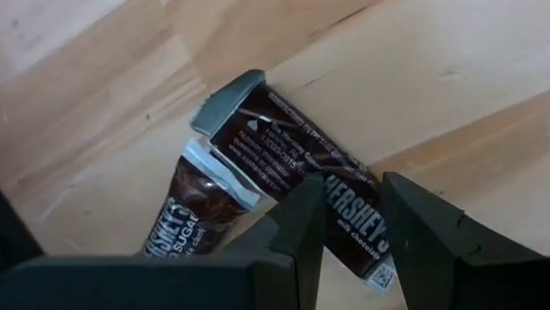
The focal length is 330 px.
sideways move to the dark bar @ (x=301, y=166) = 1.7 cm to the left.
